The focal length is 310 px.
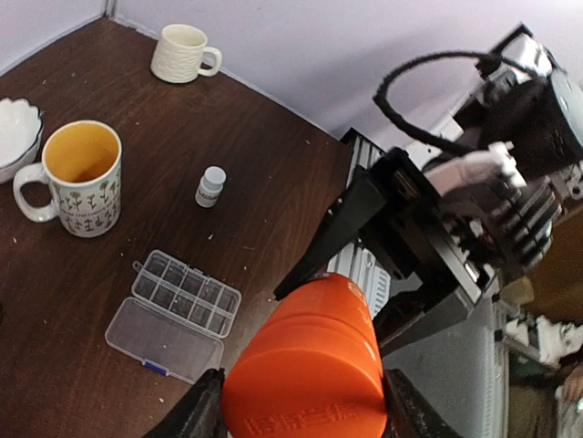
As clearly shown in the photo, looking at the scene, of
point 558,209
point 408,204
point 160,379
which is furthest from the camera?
point 160,379

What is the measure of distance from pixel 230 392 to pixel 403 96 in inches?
26.53

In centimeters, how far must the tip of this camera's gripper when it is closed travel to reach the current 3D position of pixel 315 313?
2.6

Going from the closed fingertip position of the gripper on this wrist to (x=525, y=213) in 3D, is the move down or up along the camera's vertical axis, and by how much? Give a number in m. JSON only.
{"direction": "up", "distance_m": 0.058}

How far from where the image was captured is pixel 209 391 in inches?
3.05

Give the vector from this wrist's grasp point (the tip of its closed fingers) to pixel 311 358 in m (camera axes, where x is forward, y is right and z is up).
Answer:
(-0.016, 0.002, 0.018)

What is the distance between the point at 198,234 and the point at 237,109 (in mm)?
286

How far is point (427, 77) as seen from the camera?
0.557 m

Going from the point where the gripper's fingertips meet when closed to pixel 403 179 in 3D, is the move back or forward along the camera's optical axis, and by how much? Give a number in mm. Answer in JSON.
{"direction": "forward", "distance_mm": 72}

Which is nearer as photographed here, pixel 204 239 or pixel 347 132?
pixel 204 239

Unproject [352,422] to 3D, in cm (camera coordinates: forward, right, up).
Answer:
(7.8, 1.6, -5.7)

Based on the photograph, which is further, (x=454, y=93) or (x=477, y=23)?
(x=454, y=93)

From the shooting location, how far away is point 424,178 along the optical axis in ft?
0.524

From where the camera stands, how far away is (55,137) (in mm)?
241

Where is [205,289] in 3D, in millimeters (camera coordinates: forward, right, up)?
(373, -120, -78)

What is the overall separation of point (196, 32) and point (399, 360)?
711mm

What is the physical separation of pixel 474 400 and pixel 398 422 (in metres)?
0.626

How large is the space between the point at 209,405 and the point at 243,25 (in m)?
0.704

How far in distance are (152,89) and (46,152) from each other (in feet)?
1.022

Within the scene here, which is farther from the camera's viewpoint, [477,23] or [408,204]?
[477,23]

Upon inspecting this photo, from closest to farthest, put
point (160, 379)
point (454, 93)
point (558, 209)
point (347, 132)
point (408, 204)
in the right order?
1. point (558, 209)
2. point (408, 204)
3. point (160, 379)
4. point (454, 93)
5. point (347, 132)

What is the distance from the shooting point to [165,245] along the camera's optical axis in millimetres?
374

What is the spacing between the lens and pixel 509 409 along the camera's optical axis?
21.40 inches

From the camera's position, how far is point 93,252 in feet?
1.053

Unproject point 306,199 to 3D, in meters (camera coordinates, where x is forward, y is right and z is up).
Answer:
(0.535, 0.012, 0.051)

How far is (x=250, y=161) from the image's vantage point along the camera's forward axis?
51.4cm

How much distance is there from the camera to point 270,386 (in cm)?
7.9
